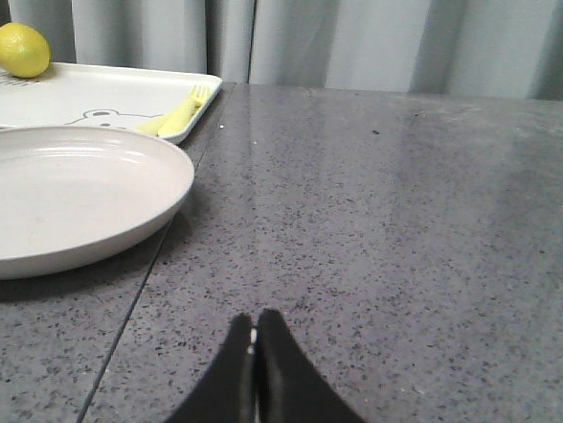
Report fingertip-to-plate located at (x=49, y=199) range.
10.1 inches
